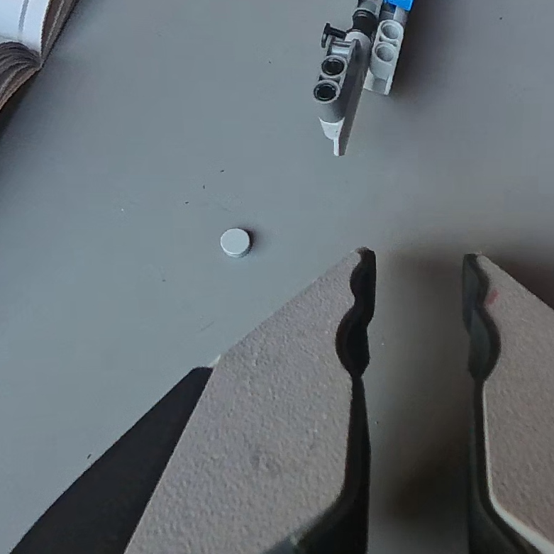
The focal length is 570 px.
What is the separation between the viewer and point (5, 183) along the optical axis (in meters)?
0.19

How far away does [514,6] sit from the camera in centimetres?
19.2

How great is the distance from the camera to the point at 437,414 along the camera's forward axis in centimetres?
14.6

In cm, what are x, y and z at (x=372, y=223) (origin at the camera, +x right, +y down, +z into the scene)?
(3.0, -1.6, 16.9)

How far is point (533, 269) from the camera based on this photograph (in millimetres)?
157

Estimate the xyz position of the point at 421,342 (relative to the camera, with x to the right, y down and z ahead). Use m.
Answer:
(0.042, 0.019, 0.154)

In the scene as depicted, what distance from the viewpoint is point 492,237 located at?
162mm

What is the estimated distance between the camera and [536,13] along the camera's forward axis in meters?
0.19

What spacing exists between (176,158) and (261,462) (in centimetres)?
12.2

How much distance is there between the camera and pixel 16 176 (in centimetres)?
18.7

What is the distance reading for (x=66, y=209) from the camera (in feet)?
0.59

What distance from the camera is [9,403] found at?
0.534 feet

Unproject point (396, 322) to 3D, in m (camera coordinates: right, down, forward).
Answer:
(0.035, 0.013, 0.157)
